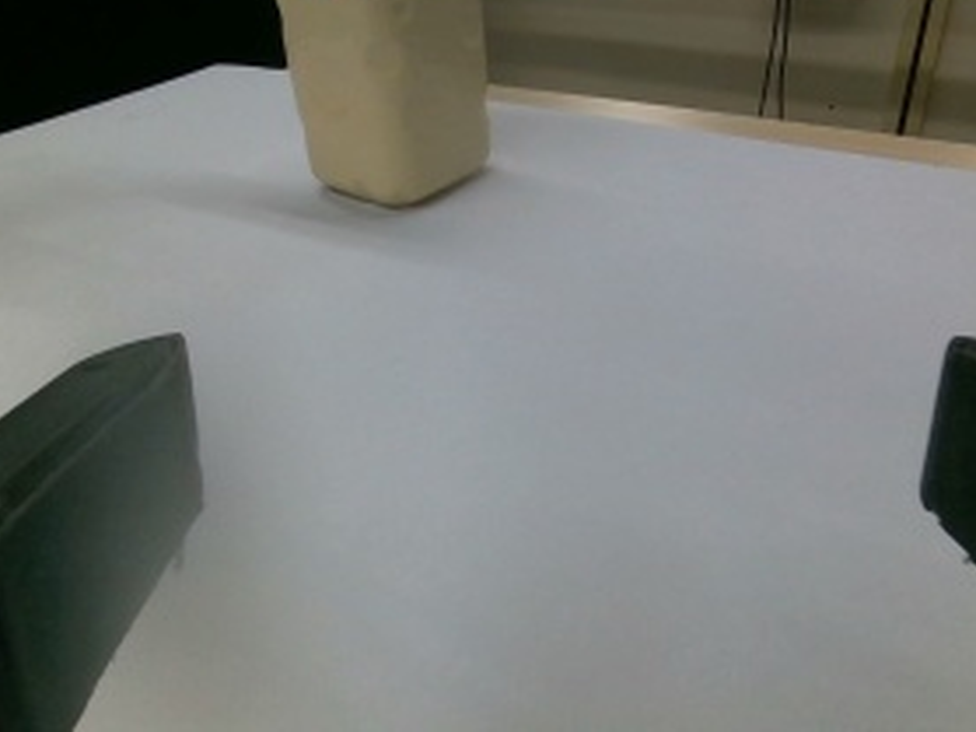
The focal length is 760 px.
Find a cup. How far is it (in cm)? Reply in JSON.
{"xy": [386, 57], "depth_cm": 34.7}
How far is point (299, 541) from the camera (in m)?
0.211
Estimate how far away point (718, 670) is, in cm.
16.9
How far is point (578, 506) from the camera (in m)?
0.214
